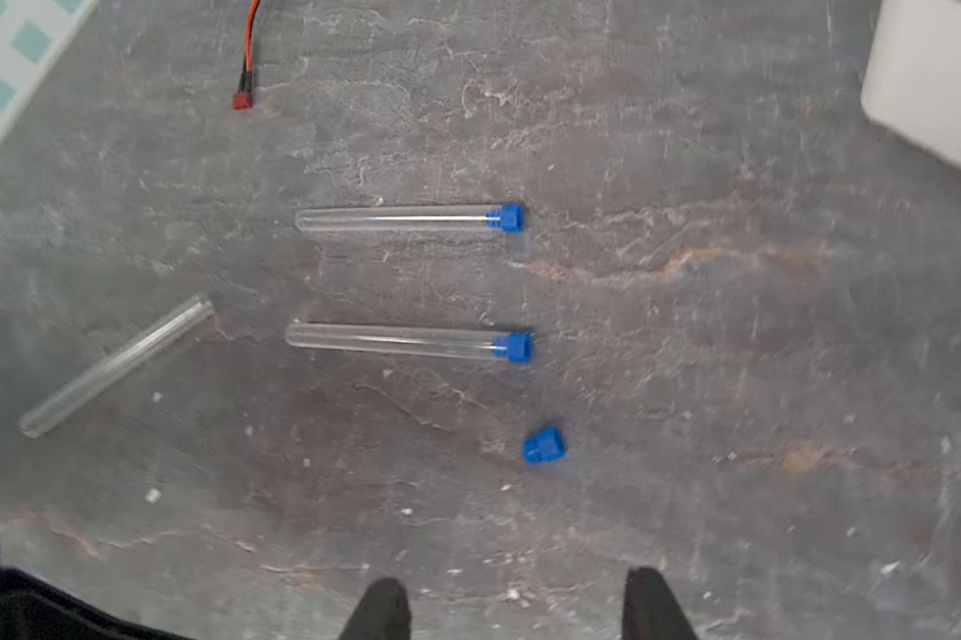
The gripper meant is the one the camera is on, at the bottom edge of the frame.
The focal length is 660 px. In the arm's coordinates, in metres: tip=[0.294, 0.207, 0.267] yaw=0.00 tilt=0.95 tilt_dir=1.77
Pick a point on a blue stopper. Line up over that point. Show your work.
Blue stopper: pixel (544, 448)
Going straight down, the gripper lands at: (652, 618)
Error right in the image ≈ -0.048 m
Error up in the image ≈ 0.074 m
Image right, in the arm's axes = (cos(yaw), sin(yaw)) = (cos(0.00), sin(0.00)) = (1.000, 0.000)
Image up, in the arm's axes = (-sin(yaw), cos(yaw)) = (0.000, 1.000)
Move = error right × image right + error up × image up = -0.048 × (1.000, 0.000) + 0.074 × (0.000, 1.000) = (-0.048, 0.074) m
New position = tip + move = (0.294, 0.207) + (-0.048, 0.074) = (0.246, 0.281) m
Length of the move = √((-0.048)² + 0.074²) = 0.088 m
Lined up already (within 0.02 m)? 0.088 ≥ 0.02, so no
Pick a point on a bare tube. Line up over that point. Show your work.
Bare tube: pixel (198, 309)
Going straight down, the gripper lands at: (652, 618)
Error right in the image ≈ -0.294 m
Error up in the image ≈ 0.174 m
Image right, in the arm's axes = (cos(yaw), sin(yaw)) = (cos(0.00), sin(0.00)) = (1.000, 0.000)
Image up, in the arm's axes = (-sin(yaw), cos(yaw)) = (0.000, 1.000)
Move = error right × image right + error up × image up = -0.294 × (1.000, 0.000) + 0.174 × (0.000, 1.000) = (-0.294, 0.174) m
New position = tip + move = (0.294, 0.207) + (-0.294, 0.174) = (0.000, 0.381) m
Length of the move = √((-0.294)² + 0.174²) = 0.342 m
Lined up already (within 0.02 m)? 0.342 ≥ 0.02, so no
